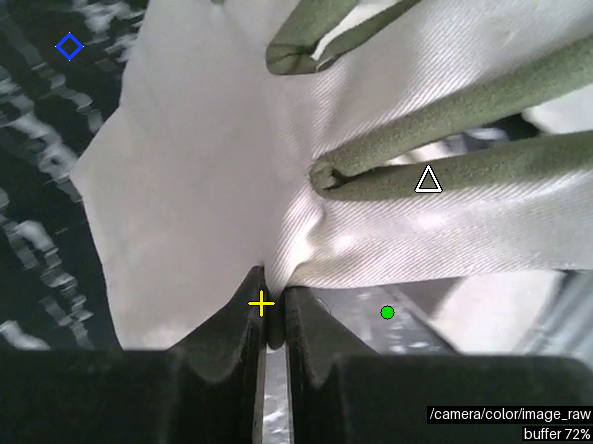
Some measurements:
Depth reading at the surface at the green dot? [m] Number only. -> 0.404
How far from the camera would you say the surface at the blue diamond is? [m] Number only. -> 0.333
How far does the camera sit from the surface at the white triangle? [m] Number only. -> 0.103
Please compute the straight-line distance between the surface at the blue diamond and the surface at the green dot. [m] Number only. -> 0.339
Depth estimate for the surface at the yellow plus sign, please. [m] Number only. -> 0.111
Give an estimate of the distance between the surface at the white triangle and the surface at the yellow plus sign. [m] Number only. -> 0.049
